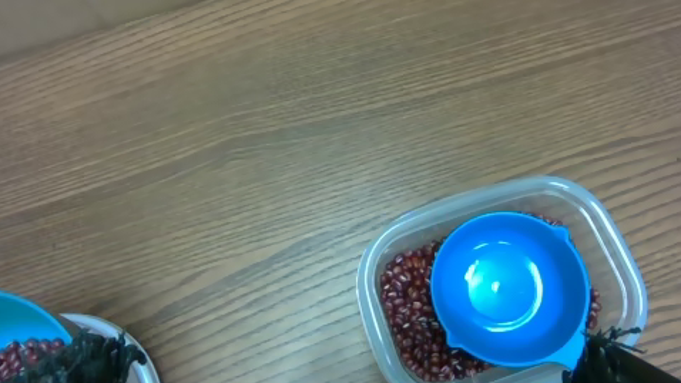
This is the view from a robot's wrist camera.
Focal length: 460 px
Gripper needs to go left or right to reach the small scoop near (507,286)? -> Right
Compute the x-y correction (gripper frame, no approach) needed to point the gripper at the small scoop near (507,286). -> Right 96mm, down 104mm
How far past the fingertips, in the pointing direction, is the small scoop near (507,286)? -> 169mm
